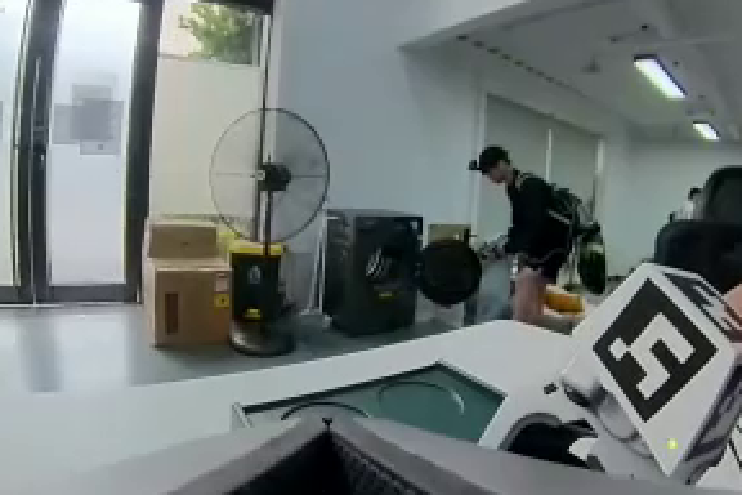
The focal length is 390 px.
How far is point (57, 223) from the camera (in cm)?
257.9
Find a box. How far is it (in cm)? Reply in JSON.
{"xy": [186, 295], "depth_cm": 226.8}
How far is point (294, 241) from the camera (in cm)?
304.0
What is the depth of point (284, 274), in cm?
303.4
